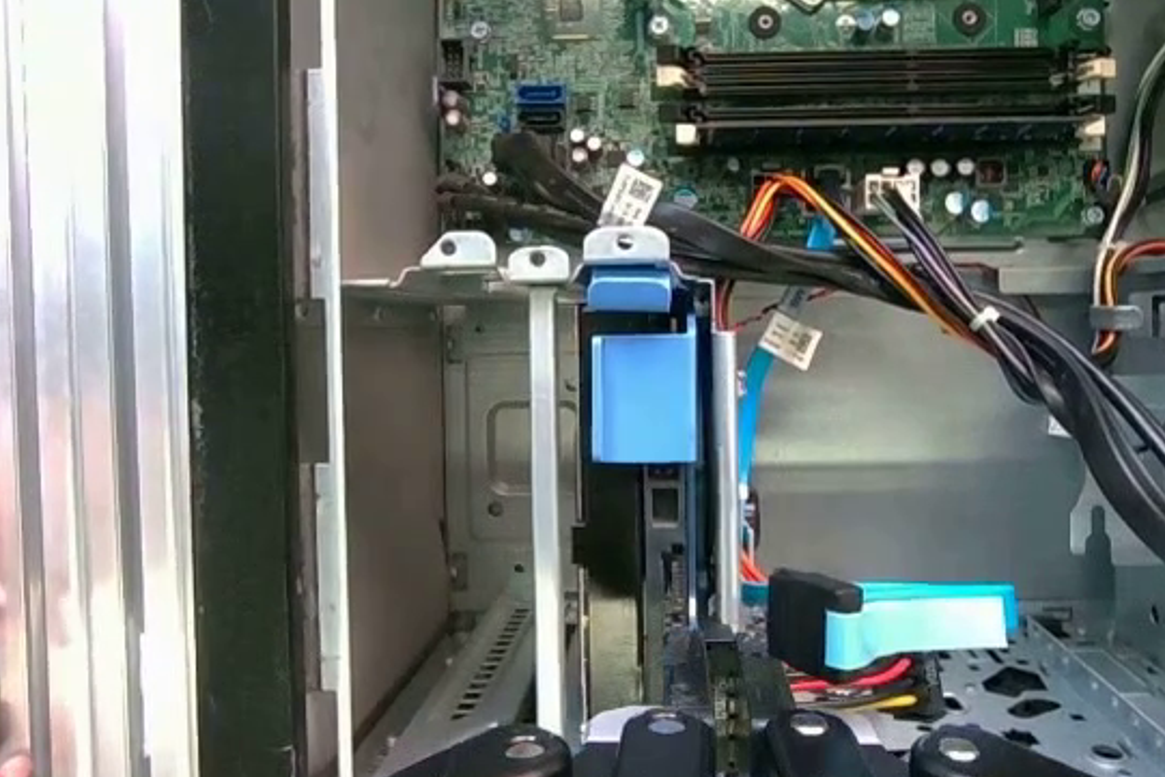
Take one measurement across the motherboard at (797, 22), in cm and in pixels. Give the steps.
True size ≈ 24.4 cm
Edges: (440, 22), (1103, 22)
Size in pixels = 1103 − 440 = 663 px
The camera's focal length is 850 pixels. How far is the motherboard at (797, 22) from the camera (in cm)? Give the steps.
Depth = focal length × true size ÷ size in pixels = 850 × 24.4 ÷ 663 = 31.3 cm
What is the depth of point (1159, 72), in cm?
30.5
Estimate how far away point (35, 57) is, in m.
0.335
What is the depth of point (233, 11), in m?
0.157
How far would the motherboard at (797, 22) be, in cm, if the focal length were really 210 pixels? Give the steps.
Depth = focal length × true size ÷ size in pixels = 210 × 24.4 ÷ 663 = 7.7 cm
